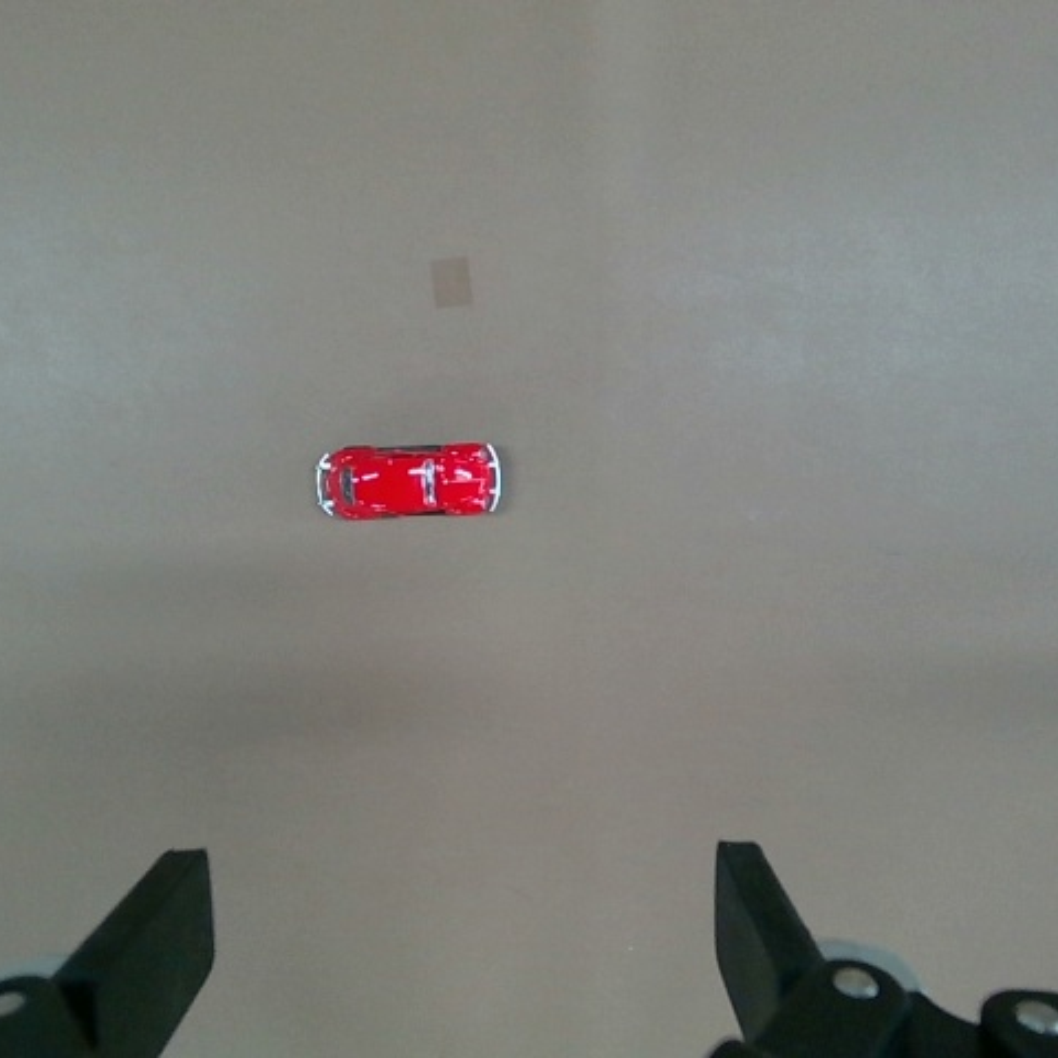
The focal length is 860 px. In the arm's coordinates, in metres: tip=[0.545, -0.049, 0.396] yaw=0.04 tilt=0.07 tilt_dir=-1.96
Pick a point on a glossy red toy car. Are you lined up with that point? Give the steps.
Glossy red toy car: at (430, 479)
Going straight down, the gripper lands at: (525, 539)
Gap right in the image: about -0.057 m
Gap up in the image: about 0.042 m
Image right, in the arm's axes = (cos(yaw), sin(yaw)) = (cos(0.04), sin(0.04)) = (0.999, 0.040)
Image up, in the arm's axes = (-sin(yaw), cos(yaw)) = (-0.040, 0.999)
Move = gap right * image right + gap up * image up = -0.057 * (0.999, 0.040) + 0.042 * (-0.040, 0.999) = (-0.059, 0.040) m
New position = tip + move = (0.545, -0.049) + (-0.059, 0.040) = (0.486, -0.009) m
Length of the move = sqrt((-0.059)^2 + 0.040^2) = 0.071 m
Lined up (within 0.02 m)? 0.071 >= 0.02, so no
